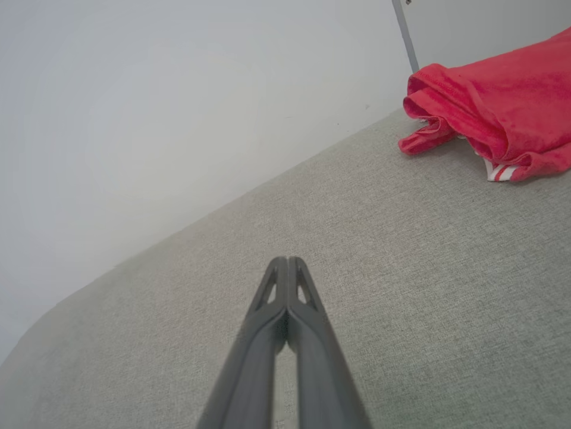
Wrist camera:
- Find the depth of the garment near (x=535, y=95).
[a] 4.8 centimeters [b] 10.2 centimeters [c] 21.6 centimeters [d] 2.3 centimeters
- c
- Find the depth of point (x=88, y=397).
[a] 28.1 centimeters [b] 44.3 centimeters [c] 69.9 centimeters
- a
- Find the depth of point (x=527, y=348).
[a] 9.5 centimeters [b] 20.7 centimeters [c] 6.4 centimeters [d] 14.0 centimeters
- d
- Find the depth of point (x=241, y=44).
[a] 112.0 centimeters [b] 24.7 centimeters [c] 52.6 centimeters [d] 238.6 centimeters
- c
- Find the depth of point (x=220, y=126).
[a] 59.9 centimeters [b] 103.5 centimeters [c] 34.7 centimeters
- a
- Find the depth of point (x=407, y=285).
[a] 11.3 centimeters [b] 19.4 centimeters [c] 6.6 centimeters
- b
